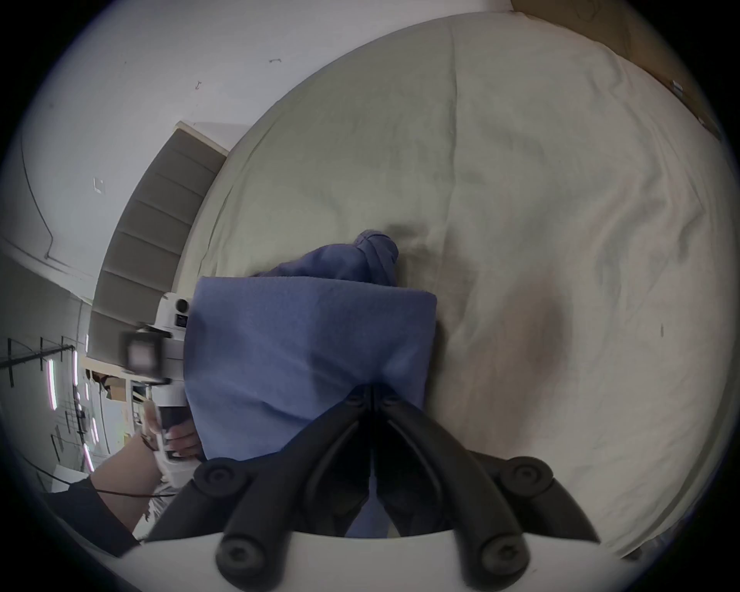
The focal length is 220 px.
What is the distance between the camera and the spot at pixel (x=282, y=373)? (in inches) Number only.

4.6

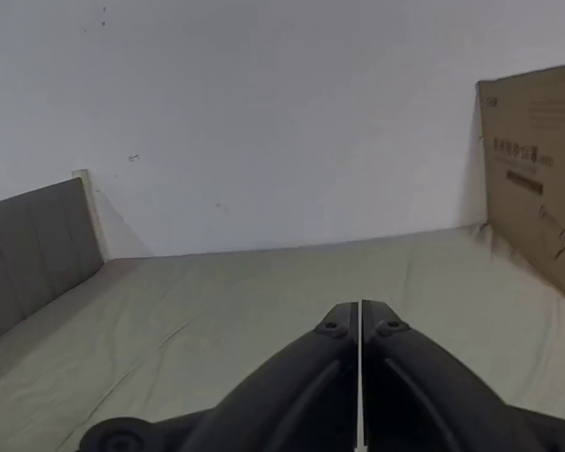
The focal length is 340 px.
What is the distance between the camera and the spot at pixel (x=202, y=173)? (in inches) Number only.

47.4

